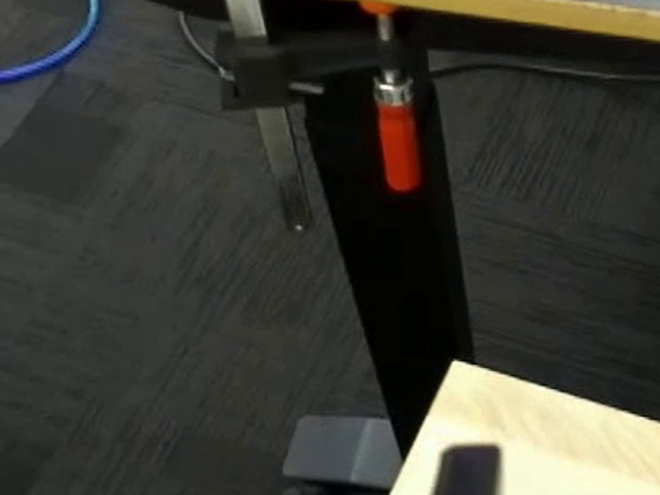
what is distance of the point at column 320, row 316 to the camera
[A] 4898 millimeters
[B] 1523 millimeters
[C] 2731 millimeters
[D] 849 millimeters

B

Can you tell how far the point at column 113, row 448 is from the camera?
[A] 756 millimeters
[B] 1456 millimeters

B

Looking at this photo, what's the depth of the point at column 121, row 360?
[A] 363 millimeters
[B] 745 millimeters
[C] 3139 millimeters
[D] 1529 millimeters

D

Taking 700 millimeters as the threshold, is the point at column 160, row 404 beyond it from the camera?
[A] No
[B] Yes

B

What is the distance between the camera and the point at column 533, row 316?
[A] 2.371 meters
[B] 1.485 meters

B

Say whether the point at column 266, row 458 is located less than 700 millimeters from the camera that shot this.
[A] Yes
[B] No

B

